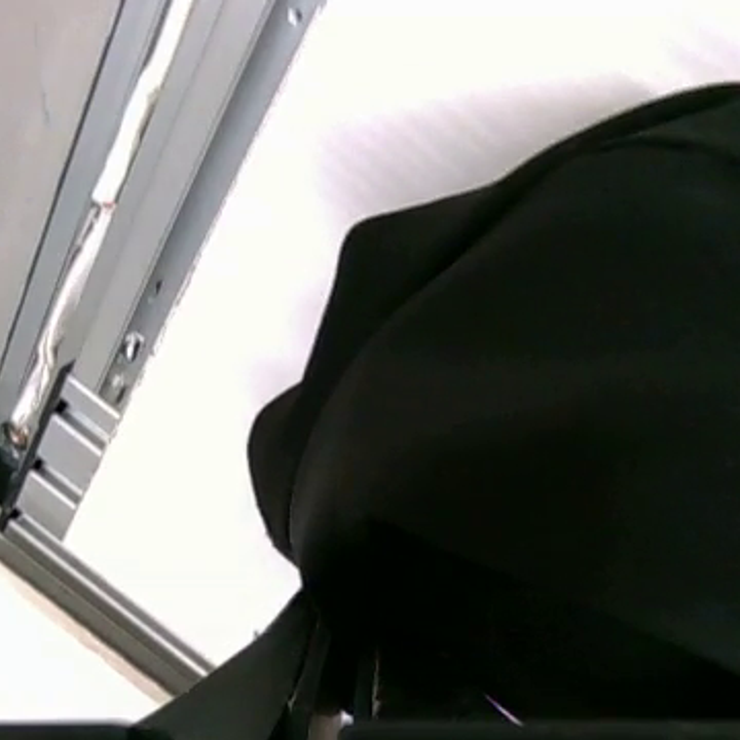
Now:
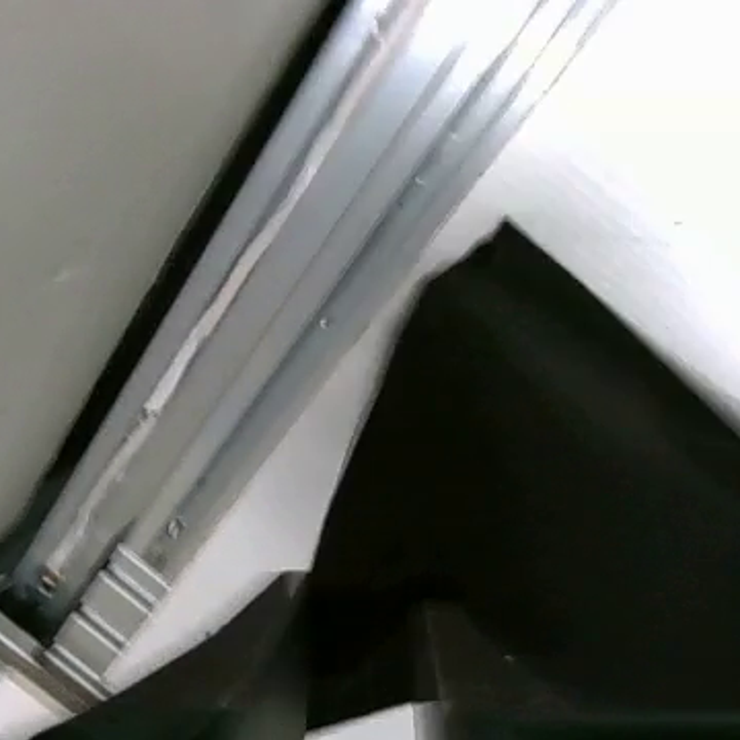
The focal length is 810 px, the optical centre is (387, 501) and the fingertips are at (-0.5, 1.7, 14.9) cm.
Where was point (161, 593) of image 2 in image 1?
[113, 427]
